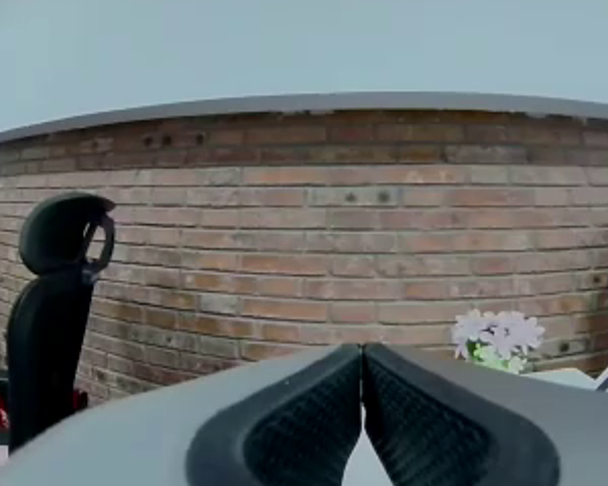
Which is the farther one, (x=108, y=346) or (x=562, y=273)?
(x=108, y=346)

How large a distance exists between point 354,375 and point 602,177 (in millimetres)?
1008

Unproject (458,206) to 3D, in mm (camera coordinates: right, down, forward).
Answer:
(399, -89, 724)

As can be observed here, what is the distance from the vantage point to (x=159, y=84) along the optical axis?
30.28 inches

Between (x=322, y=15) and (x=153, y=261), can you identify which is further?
(x=153, y=261)

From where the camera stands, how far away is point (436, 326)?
0.74 meters

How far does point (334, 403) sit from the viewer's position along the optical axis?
0.10 metres

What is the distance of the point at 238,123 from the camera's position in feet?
2.84

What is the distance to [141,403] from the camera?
0.251 feet

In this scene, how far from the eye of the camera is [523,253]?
2.242 feet

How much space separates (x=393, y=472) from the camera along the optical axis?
9.4 centimetres

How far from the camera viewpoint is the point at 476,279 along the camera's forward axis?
0.71 m

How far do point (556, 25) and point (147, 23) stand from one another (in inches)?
48.01

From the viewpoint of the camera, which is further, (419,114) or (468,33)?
(419,114)

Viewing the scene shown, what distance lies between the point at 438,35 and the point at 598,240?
0.73m

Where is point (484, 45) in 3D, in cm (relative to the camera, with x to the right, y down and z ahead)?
(43.2, -47.8, 56.6)

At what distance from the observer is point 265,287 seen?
0.84 m

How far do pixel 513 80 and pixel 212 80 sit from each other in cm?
76.3

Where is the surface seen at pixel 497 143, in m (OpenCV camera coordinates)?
(0.521, -0.263, 0.696)

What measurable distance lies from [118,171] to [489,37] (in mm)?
1191

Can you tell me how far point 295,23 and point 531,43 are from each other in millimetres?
623
